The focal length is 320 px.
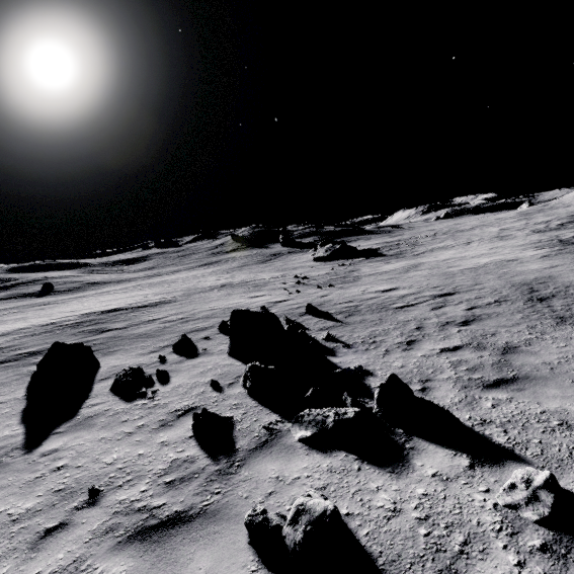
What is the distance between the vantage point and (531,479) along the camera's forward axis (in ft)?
10.8

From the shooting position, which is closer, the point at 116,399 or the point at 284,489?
the point at 284,489

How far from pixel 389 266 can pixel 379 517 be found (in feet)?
76.5

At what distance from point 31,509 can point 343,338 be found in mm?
7697

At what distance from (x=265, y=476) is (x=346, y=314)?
9.01m

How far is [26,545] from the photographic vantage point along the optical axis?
138 inches

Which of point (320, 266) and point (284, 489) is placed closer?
point (284, 489)

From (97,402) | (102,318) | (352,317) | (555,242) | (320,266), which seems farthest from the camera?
(320,266)

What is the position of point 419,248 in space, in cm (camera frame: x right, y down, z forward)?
(1468, -420, 3602)

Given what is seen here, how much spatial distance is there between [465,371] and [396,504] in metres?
4.00

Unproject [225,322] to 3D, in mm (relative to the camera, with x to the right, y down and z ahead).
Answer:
(-2460, 1431, 12854)

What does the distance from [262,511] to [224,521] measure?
1.64ft

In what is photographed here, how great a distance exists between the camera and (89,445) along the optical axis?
5.46m

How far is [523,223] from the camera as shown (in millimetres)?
43878

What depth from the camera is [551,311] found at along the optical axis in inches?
376

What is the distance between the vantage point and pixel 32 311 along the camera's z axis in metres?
28.2

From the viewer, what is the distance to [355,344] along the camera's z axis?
908 centimetres

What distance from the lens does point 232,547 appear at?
3.17 meters

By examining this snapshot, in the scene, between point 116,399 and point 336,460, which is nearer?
point 336,460

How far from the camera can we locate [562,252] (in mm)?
19038

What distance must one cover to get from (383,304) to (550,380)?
25.5 ft

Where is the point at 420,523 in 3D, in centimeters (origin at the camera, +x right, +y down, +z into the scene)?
(133, 237, 318)

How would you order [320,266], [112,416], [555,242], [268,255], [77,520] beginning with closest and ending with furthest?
[77,520], [112,416], [555,242], [320,266], [268,255]
